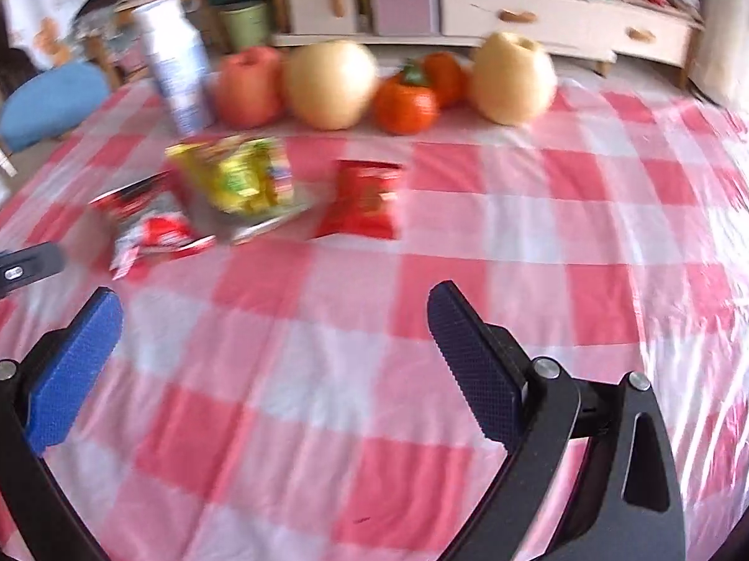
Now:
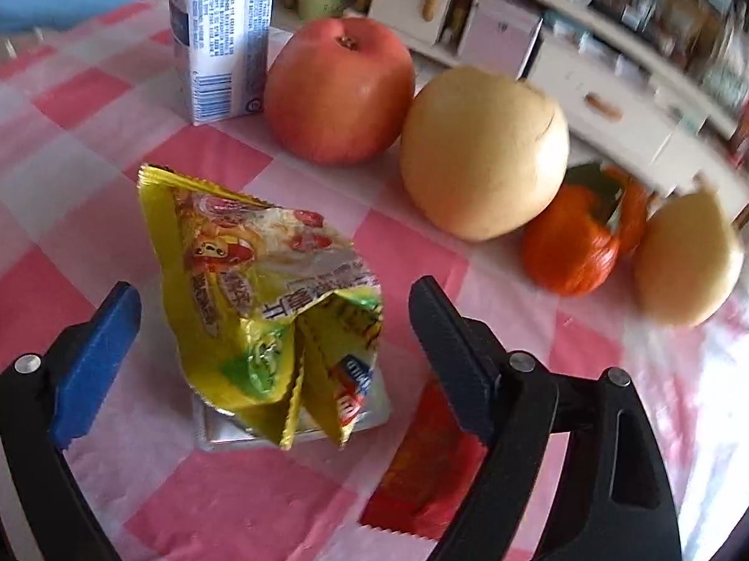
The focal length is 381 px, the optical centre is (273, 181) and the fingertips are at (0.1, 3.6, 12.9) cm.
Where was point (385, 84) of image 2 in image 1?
[269, 74]
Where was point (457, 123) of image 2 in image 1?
[301, 74]
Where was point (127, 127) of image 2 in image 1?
[151, 152]
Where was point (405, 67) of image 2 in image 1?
[273, 61]
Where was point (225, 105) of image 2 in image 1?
[199, 121]
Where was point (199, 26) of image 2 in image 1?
[173, 85]
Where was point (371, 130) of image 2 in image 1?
[271, 100]
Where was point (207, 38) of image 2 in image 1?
[178, 89]
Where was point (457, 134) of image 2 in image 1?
[303, 79]
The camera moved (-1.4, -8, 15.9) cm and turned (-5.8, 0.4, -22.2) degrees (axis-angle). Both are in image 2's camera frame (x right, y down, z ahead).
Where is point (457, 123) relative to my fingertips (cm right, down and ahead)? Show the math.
Match in image 1: (301, 74)
Lens distortion: too large to triangulate
Depth by eye ≈ 13.5 cm
Right of the camera ≈ 7.1 cm
Down from the camera ≈ -2.3 cm
From the fingertips = (right, down, depth) − fingertips = (7.1, -2.3, 13.5) − (0.1, 3.6, 12.9) = (7.0, -5.9, 0.6) cm
Is that point where the fingertips would close? no
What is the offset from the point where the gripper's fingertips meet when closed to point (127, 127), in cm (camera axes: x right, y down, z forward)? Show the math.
Match in image 1: (151, 152)
Lens distortion: small
Corrected for the turn = (151, 152) rotated by (5.8, -0.4, 22.2) degrees = (174, 68)
Disparity in y = 68 − 127 = -59 px
Pixels from centre = 68 − 181 = -113 px
Depth = (focal length × move down − pixels from centre × move ahead) / disparity = (381 × (-8) − (-113) × 15.9) / (-59) = (-3048 − (-1796.7)) / (-59) = -1251.3 / (-59) = 21.2 cm
Right of the camera ≈ -8.7 cm
Down from the camera ≈ -3.2 cm
From the fingertips = (right, down, depth) − fingertips = (-8.7, -3.2, 21.2) − (0.1, 3.6, 12.9) = (-8.8, -6.8, 8.3) cm
Is that point where the fingertips would close? no
